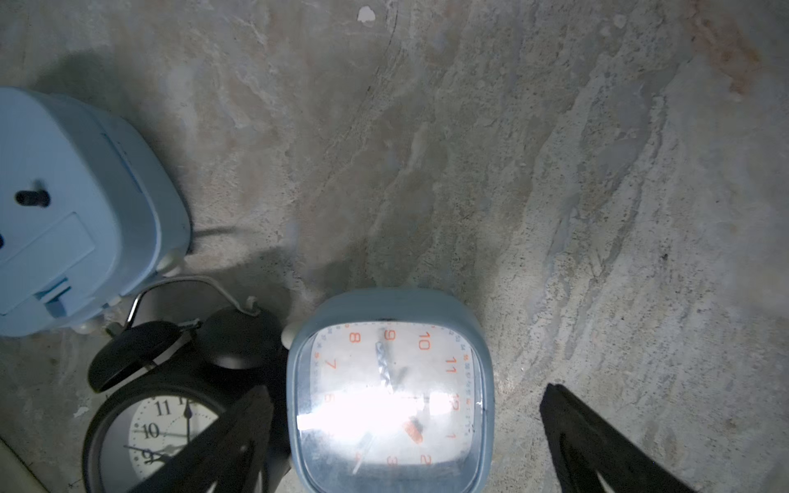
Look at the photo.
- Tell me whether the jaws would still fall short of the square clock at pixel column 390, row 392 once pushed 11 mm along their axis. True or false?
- true
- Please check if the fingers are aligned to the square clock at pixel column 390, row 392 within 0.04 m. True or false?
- true
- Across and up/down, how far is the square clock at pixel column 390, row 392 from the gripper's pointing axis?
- left 6 mm, then down 25 mm
